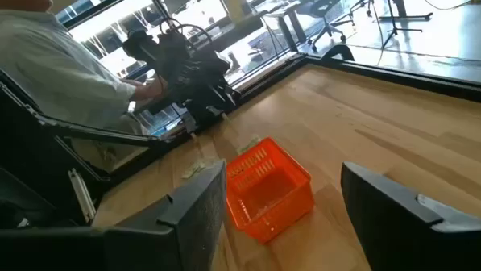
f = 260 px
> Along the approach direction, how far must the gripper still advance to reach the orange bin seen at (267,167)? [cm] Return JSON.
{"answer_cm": 31.3}
